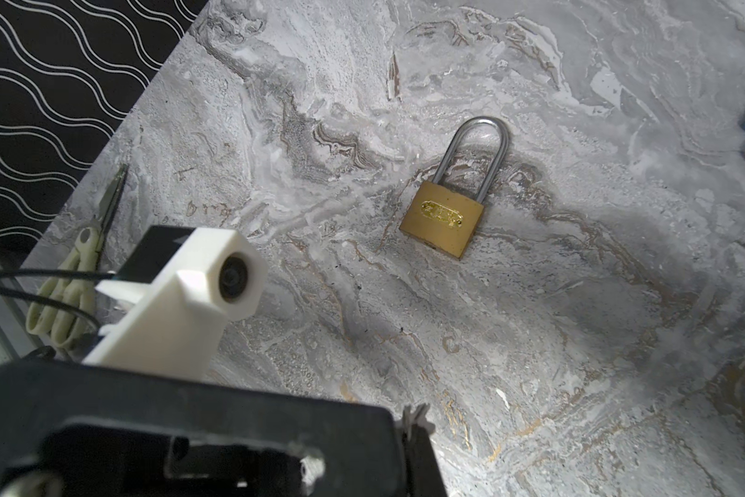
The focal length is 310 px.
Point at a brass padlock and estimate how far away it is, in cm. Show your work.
Location: (443, 218)
Opposite edges: (429, 244), (492, 117)
Apparent span = sqrt((492 - 429)**2 + (244 - 117)**2) = 142 px
Real span ~ 11.7 cm
Depth = focal length * real span / apparent span = 310 * 11.7 / 142 = 25.5 cm
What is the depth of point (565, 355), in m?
0.222
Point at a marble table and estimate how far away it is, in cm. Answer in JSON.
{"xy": [604, 336], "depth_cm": 21.9}
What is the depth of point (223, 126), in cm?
34.2
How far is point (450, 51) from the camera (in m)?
0.293
